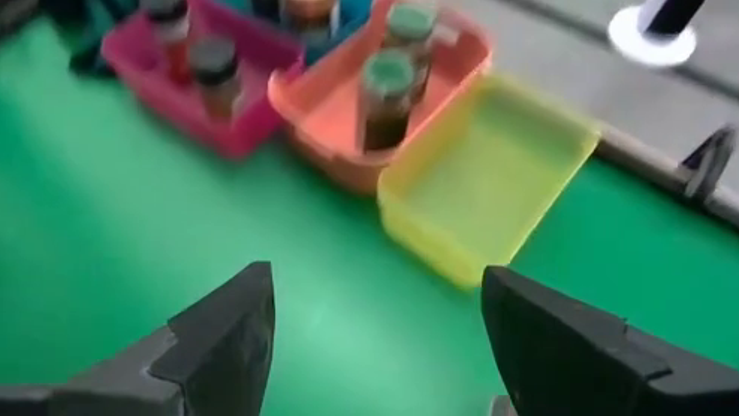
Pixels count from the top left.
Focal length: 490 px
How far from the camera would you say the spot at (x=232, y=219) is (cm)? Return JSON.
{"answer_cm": 46.4}

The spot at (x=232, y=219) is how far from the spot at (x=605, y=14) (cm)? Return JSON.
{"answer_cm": 190.2}

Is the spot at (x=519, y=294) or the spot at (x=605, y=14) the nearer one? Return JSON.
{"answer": "spot at (x=519, y=294)"}

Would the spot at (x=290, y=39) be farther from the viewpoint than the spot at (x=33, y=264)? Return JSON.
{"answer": true}

